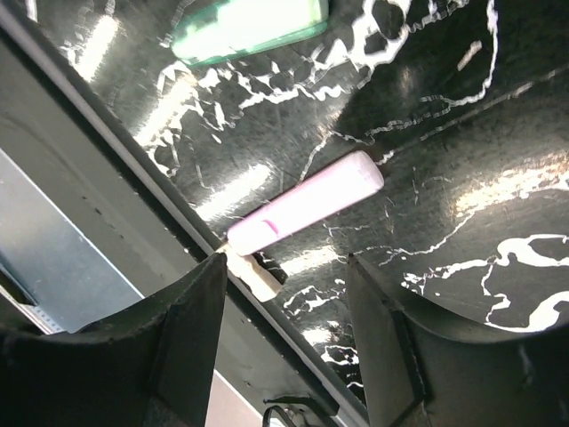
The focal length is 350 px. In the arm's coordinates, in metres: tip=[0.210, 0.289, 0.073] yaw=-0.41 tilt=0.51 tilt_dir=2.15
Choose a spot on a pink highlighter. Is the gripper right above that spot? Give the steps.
Pink highlighter: at (350, 180)
Spot straight below the gripper: (326, 201)
Error right in the image ≈ 0.012 m
Error up in the image ≈ 0.015 m
Image right, in the arm's axes = (cos(yaw), sin(yaw)) = (cos(-0.41), sin(-0.41)) = (0.917, -0.399)
Image up, in the arm's axes = (-sin(yaw), cos(yaw)) = (0.399, 0.917)
Move = error right × image right + error up × image up = 0.012 × (0.917, -0.399) + 0.015 × (0.399, 0.917) = (0.017, 0.009) m
Target = tip + move = (0.210, 0.289) + (0.017, 0.009) = (0.227, 0.298) m
Length of the move = √(0.017² + 0.009²) = 0.019 m
Lined up (within 0.02 m)? 0.019 < 0.02, so yes
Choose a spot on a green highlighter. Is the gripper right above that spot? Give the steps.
Green highlighter: at (232, 28)
Spot straight below the gripper: (326, 201)
Error right in the image ≈ -0.050 m
Error up in the image ≈ 0.082 m
Image right, in the arm's axes = (cos(yaw), sin(yaw)) = (cos(-0.41), sin(-0.41)) = (0.917, -0.399)
Image up, in the arm's axes = (-sin(yaw), cos(yaw)) = (0.399, 0.917)
Move = error right × image right + error up × image up = -0.050 × (0.917, -0.399) + 0.082 × (0.399, 0.917) = (-0.013, 0.095) m
Target = tip + move = (0.210, 0.289) + (-0.013, 0.095) = (0.197, 0.384) m
Length of the move = √((-0.013)² + 0.095²) = 0.096 m
Lined up (within 0.02 m)? 0.096 ≥ 0.02, so no
